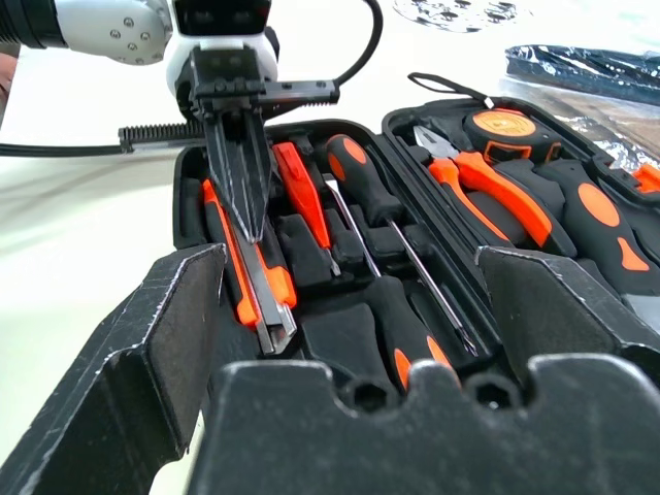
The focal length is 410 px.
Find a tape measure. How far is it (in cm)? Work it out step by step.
Pixel: (502, 124)
Opposite edges: (468, 136), (559, 136)
Size in the image = 559 − 468 = 91 px
True size ≈ 6.6 cm
Depth = focal length × true size / size in the image = 410 × 6.6 / 91 = 29.7 cm
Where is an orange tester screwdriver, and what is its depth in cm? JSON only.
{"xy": [298, 190], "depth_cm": 25.5}
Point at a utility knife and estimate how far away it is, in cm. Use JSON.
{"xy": [259, 294], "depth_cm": 19.9}
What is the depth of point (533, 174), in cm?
27.5
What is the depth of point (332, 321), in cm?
19.5
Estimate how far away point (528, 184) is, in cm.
26.8
